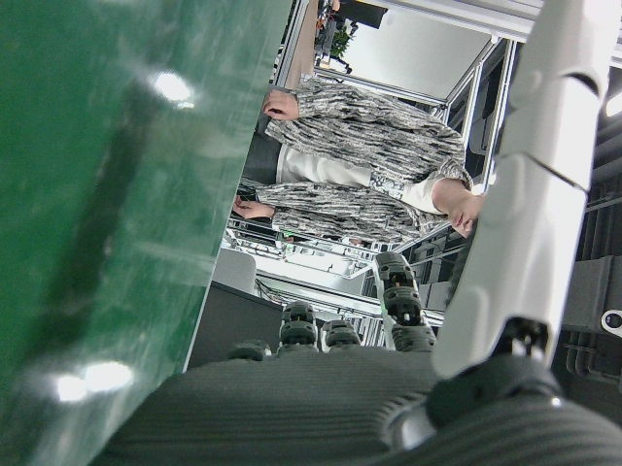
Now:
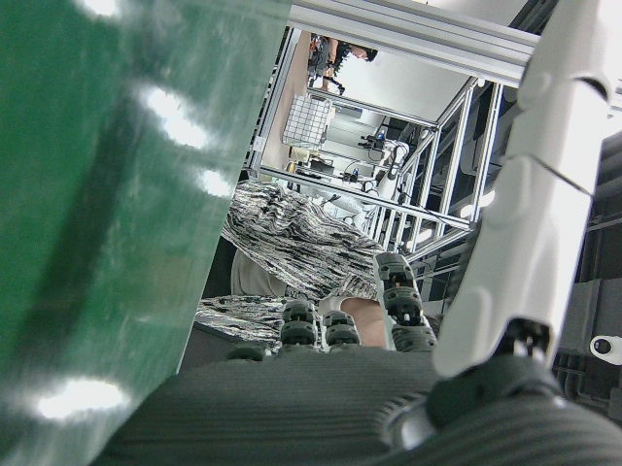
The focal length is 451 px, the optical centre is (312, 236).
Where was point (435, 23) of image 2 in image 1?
out of view
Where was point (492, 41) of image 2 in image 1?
out of view
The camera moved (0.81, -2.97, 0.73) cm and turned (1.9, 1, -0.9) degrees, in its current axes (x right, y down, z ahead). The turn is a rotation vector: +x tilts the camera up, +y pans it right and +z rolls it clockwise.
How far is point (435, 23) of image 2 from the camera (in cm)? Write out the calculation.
In image 1: out of view, so can't triangulate
Estimated depth ≈ 54.6 cm
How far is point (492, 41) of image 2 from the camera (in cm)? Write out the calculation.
In image 1: out of view, so can't triangulate
Estimated depth ≈ 54.6 cm
